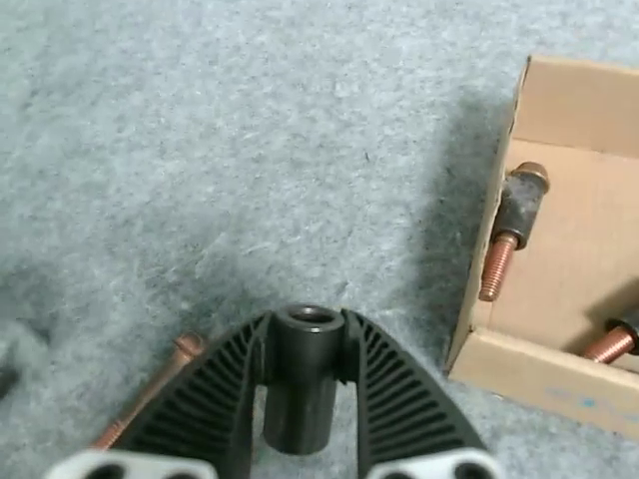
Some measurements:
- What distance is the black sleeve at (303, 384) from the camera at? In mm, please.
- Depth: 116 mm.
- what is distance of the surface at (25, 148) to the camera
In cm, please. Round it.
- 28 cm, roughly.
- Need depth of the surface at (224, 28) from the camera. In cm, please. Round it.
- Somewhere near 33 cm.
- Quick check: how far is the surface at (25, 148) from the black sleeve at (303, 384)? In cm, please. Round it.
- 26 cm
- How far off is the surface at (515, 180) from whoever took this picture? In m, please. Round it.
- 0.21 m.
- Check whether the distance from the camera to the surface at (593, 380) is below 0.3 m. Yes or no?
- yes
